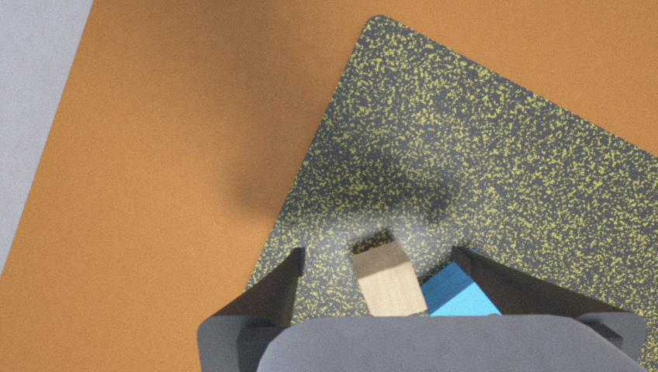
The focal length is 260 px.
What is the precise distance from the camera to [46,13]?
316 millimetres

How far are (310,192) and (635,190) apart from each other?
0.210 meters

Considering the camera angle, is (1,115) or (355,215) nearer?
(355,215)

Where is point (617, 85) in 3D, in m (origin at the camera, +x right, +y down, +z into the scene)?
(0.177, -0.062, 0.157)

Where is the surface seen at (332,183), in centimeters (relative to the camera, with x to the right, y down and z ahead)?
(0.2, -0.2, 16.5)

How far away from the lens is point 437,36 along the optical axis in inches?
6.00

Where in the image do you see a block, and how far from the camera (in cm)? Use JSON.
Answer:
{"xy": [389, 281], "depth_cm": 14.2}

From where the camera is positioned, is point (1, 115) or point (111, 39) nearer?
point (111, 39)

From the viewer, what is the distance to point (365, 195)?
166 millimetres

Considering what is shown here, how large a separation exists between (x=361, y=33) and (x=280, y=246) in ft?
0.466

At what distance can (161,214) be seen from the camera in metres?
0.171

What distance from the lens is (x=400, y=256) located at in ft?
0.486

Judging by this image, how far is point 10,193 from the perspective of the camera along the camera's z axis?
1.236 ft

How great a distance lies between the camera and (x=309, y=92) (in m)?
0.158

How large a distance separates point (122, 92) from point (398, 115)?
0.172 m

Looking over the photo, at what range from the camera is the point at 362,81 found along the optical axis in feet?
0.508

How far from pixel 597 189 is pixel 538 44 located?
0.100 meters

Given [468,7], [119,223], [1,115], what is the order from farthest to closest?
1. [1,115]
2. [119,223]
3. [468,7]
